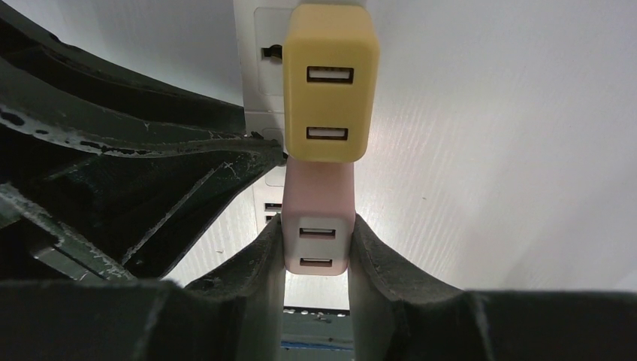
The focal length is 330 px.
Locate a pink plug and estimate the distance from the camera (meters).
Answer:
[317,226], 0.115 meters

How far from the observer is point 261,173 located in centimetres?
15.4

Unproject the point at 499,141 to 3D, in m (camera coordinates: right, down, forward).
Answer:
(0.103, -0.022, 0.185)

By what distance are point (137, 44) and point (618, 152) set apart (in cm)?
26.9

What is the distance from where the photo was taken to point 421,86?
165mm

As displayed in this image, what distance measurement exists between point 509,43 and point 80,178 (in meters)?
0.18

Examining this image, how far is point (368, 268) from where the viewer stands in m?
0.09

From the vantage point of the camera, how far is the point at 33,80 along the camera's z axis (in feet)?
0.23

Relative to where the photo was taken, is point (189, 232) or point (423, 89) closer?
point (189, 232)

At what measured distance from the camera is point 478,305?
3.3 cm

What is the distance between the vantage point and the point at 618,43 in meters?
0.15

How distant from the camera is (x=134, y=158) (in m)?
0.10

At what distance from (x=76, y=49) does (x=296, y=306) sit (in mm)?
249

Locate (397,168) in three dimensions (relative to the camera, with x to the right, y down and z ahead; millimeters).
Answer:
(46, -7, 197)

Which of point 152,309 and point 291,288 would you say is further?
point 291,288

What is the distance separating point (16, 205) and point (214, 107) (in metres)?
0.08

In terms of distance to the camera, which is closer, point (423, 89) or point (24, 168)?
point (24, 168)

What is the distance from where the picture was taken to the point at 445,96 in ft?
0.55
